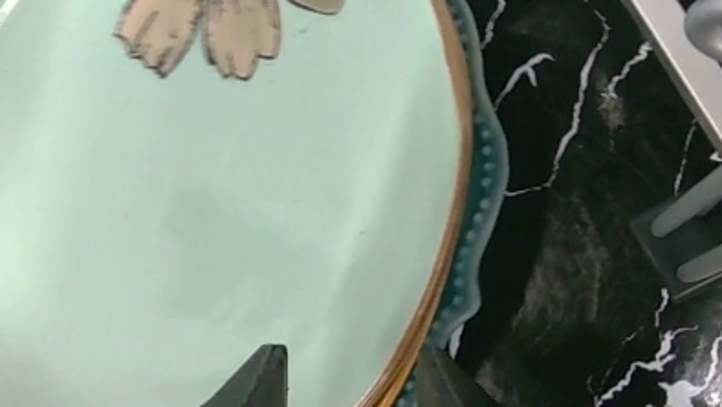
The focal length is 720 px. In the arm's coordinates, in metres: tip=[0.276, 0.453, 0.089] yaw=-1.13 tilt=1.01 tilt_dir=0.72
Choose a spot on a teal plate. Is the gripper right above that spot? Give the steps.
Teal plate: pixel (471, 266)
Where the gripper would land: (403, 359)
Error right in the picture ≈ 0.014 m
Error up in the picture ≈ 0.023 m
Picture right, in the arm's axes = (cos(yaw), sin(yaw)) = (cos(-1.13), sin(-1.13)) = (0.427, -0.904)
Picture up, in the arm's axes = (-sin(yaw), cos(yaw)) = (0.904, 0.427)
Move = error right × picture right + error up × picture up = 0.014 × (0.427, -0.904) + 0.023 × (0.904, 0.427) = (0.027, -0.003) m
Target = tip + move = (0.276, 0.453) + (0.027, -0.003) = (0.303, 0.450) m
Distance to move = √(0.027² + (-0.003)²) = 0.027 m
Lined up (within 0.02 m)? 0.027 ≥ 0.02, so no
